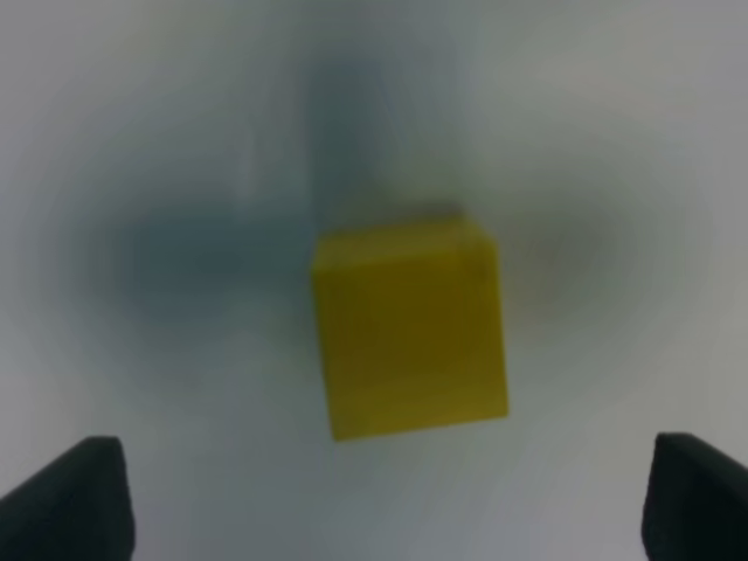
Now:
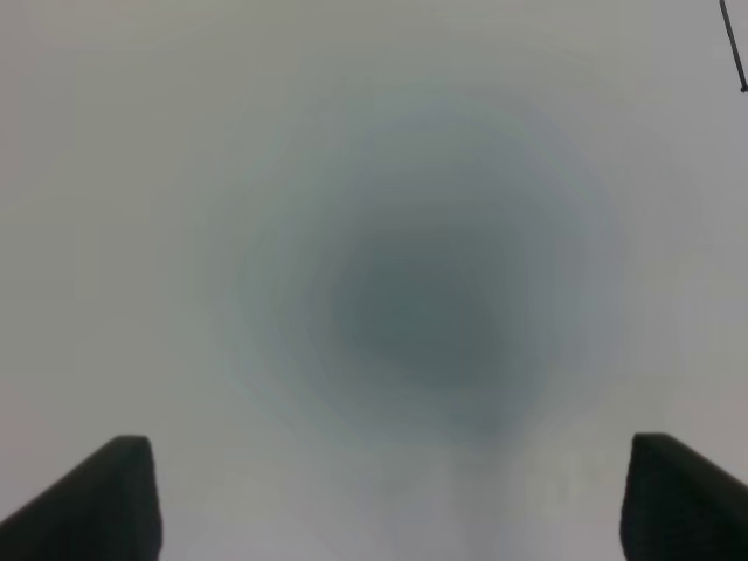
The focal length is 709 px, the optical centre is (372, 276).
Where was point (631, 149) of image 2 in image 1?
out of view
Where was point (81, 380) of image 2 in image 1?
out of view
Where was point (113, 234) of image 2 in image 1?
out of view
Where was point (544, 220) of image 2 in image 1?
out of view
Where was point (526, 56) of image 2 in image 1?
out of view
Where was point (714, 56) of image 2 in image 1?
out of view
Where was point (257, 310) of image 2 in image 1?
out of view
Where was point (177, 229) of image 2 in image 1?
out of view
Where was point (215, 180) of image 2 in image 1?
out of view
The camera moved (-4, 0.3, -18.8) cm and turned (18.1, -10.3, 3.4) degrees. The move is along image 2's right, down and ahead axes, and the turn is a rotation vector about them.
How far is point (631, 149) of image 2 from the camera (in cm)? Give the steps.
Match in image 1: out of view, so can't triangulate
Estimated depth ≈ 38.3 cm
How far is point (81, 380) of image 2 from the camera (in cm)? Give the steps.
Match in image 1: out of view, so can't triangulate
Estimated depth ≈ 42.6 cm
